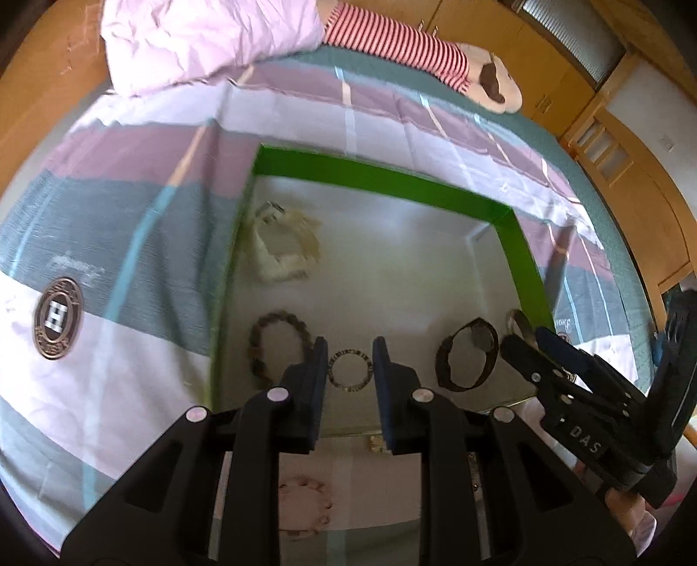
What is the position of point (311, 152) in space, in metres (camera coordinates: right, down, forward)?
(-0.030, -0.102, 0.201)

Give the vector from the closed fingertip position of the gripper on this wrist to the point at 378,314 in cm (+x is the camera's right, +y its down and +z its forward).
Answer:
(2.7, -0.2, 10.2)

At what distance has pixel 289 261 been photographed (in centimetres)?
18.5

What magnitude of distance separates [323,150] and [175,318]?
0.859 feet

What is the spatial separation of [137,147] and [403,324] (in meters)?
0.39

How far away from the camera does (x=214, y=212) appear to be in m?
0.23

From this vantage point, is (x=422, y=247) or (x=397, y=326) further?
(x=422, y=247)

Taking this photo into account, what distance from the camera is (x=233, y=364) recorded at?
0.580 ft

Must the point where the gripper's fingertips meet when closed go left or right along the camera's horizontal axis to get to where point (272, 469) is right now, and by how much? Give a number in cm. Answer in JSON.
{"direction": "left", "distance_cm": 1.8}

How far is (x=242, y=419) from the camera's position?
64mm

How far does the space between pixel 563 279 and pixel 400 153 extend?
1.095 feet

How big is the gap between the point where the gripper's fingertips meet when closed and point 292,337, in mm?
83

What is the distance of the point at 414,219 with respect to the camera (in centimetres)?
28.0

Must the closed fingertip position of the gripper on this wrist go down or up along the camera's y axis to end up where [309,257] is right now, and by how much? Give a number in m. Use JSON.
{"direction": "up", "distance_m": 0.049}

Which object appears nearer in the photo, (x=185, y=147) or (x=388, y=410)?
(x=388, y=410)

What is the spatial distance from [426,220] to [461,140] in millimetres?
328

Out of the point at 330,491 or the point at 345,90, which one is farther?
the point at 345,90

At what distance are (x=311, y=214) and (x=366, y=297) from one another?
0.10 m

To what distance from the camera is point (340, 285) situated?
23.4 centimetres

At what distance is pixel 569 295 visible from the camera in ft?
1.15

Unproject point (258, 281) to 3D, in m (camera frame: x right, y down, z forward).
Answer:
(-0.074, 0.003, 0.213)

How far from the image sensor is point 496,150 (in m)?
0.52

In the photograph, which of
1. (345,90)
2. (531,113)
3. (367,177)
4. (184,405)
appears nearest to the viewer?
(184,405)

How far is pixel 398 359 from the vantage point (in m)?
0.22

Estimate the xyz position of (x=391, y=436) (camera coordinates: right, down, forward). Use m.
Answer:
(0.012, 0.045, 0.066)

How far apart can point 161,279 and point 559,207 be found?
79.2 cm

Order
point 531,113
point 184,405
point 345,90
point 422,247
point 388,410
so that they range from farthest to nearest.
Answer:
point 531,113 > point 345,90 > point 422,247 > point 184,405 > point 388,410
